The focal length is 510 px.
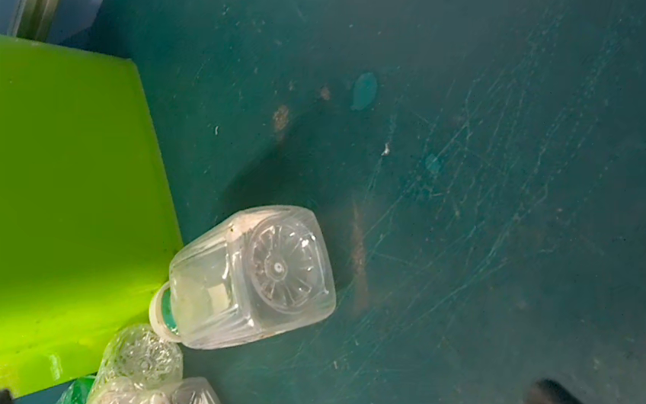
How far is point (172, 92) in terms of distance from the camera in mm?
409

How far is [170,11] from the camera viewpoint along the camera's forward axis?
1.336 ft

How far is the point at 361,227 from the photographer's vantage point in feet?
0.92

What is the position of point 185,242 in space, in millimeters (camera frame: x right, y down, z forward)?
(-111, 28, 402)

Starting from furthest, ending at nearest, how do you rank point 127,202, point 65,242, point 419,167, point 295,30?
point 127,202, point 65,242, point 295,30, point 419,167

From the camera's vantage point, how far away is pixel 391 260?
0.872ft

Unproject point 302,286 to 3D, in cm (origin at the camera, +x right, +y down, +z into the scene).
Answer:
(-1.2, 3.8, 26.7)

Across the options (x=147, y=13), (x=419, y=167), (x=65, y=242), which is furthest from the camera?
(x=147, y=13)

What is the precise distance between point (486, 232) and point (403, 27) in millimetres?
98

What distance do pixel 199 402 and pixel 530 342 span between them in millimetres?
233

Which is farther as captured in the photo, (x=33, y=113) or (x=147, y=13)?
(x=147, y=13)

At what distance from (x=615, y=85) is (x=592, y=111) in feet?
0.04

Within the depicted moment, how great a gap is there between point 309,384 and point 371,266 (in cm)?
8.3

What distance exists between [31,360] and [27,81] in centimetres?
20.0

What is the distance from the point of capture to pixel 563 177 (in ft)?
0.68

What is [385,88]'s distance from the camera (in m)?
0.26

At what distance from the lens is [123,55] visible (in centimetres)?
47.4

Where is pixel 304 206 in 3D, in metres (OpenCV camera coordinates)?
(-0.013, 0.001, 0.307)

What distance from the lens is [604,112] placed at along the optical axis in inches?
7.77

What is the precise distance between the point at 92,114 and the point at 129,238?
0.347 feet

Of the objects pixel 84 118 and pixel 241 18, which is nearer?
pixel 241 18

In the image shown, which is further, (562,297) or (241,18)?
(241,18)

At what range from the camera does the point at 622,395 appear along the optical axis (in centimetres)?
20.3
